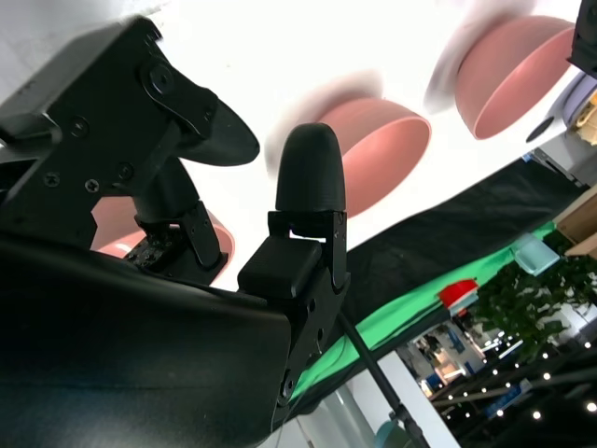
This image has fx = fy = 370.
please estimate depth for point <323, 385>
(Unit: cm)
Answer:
107.8 cm or so.
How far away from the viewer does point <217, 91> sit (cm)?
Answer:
That's 23.2 cm.
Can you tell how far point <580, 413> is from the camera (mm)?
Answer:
Approximately 4466 mm.
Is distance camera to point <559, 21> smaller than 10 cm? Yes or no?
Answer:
no
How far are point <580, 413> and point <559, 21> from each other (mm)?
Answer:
5813 mm or so.
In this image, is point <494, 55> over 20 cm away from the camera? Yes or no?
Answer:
yes
